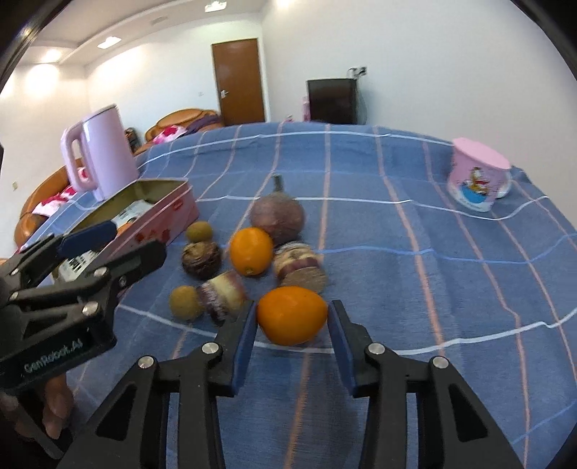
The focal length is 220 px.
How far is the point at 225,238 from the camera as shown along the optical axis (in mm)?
220

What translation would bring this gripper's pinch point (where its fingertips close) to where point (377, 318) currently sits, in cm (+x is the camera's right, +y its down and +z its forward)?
(5.8, 1.1, 1.0)

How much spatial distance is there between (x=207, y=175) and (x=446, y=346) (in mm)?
407

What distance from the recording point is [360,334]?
84 mm

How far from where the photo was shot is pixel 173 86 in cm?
276.7

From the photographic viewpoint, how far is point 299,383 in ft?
0.367

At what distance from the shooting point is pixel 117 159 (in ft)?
1.184

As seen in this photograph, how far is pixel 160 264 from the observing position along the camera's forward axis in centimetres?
11.6

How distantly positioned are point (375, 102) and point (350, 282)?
62.07 inches

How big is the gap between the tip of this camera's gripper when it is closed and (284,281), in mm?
22

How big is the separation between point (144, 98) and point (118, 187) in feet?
13.556

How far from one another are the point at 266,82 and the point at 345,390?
15.014 feet

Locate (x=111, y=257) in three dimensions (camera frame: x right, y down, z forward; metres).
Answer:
(-0.166, 0.008, 0.155)

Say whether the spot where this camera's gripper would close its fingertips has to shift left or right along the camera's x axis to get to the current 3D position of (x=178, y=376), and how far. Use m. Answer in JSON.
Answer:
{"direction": "left", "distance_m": 0.041}

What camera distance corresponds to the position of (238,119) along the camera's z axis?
3676 mm

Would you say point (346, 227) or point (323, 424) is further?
point (346, 227)

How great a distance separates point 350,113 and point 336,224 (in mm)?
1489

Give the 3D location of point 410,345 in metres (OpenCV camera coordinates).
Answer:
(0.078, 0.063, 0.120)

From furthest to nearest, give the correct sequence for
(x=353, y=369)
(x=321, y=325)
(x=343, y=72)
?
(x=343, y=72), (x=321, y=325), (x=353, y=369)

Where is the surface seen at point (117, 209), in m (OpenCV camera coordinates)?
(-0.273, -0.062, 0.265)

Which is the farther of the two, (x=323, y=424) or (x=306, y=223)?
(x=306, y=223)

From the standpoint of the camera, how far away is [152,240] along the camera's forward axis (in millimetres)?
110

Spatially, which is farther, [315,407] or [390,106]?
[390,106]

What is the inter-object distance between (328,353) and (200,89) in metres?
4.465

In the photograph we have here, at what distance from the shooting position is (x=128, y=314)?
0.495ft

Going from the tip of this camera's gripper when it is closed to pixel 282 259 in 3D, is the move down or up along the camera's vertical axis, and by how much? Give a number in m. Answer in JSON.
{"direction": "up", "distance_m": 0.029}

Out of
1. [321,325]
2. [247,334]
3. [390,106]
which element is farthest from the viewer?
[390,106]
